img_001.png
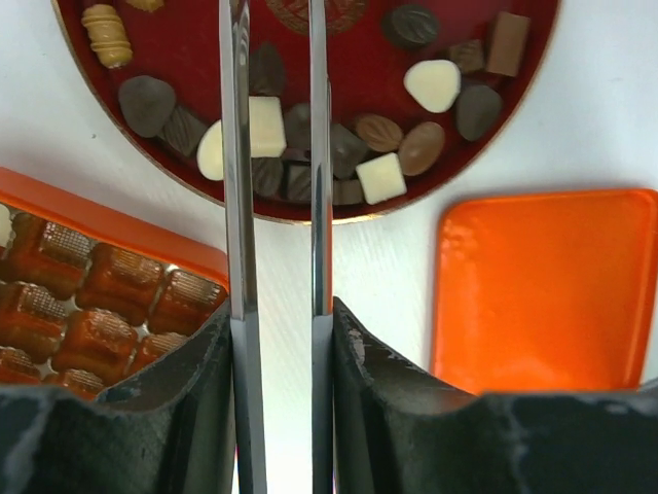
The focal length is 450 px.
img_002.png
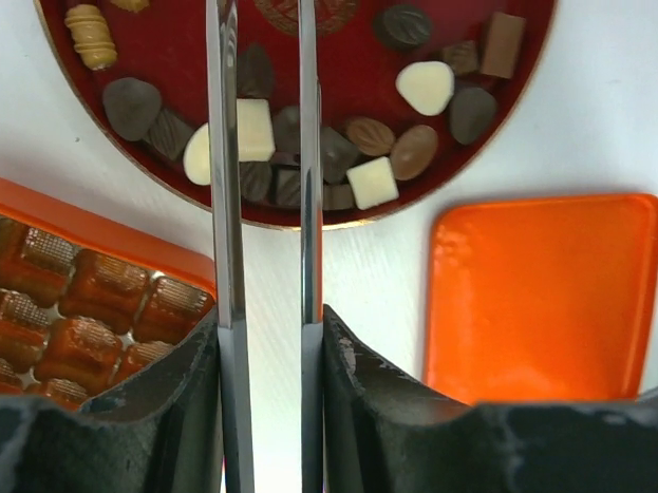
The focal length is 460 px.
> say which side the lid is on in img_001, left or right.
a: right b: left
a
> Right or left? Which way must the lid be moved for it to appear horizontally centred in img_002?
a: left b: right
a
